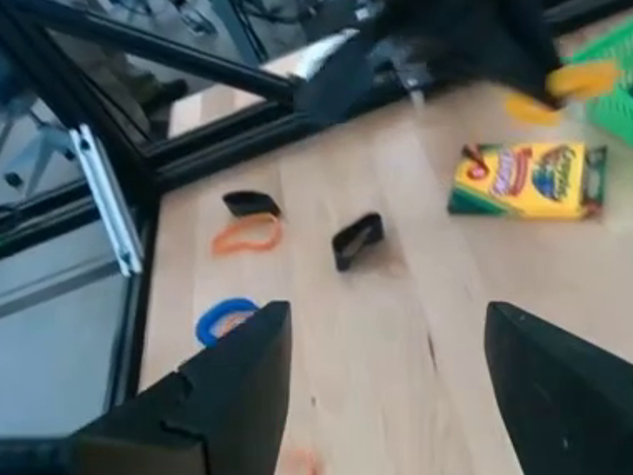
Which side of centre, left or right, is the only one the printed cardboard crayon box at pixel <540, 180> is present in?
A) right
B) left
A
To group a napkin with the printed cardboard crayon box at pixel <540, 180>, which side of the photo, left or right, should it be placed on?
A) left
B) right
B
